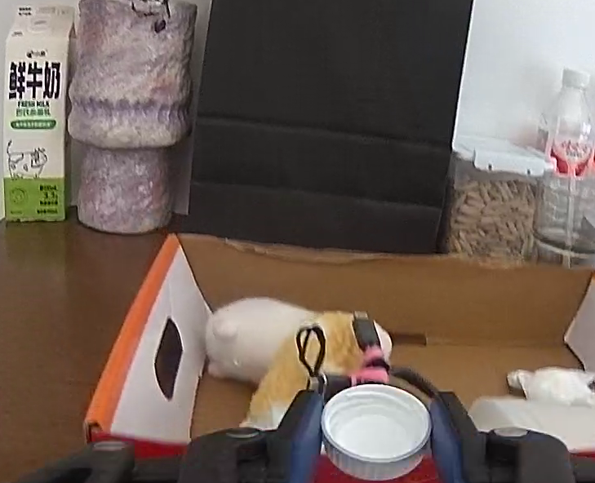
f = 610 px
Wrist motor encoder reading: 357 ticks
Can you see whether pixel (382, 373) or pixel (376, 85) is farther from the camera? pixel (376, 85)
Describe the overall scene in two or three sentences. A gripper holds a round white cap-like object in front of an open cardboard box with soft toys inside, on a dark brown tabletop. Behind the box stand a milk carton, a mottled pinkish-grey vessel, a large black panel, a clear container of brown pellets and a clear plastic bottle. The wall at the back is white.
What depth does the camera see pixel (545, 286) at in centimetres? 45.1 centimeters
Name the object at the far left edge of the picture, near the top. It is a white and green milk carton.
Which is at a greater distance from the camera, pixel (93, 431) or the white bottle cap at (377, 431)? pixel (93, 431)
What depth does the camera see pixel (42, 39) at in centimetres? 58.7 centimeters
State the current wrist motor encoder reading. The wrist motor encoder reads 357 ticks.
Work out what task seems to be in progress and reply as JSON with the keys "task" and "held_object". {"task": "moving a held object at an open box, possibly to place it inside or after picking it up", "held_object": "round white cap-like object"}
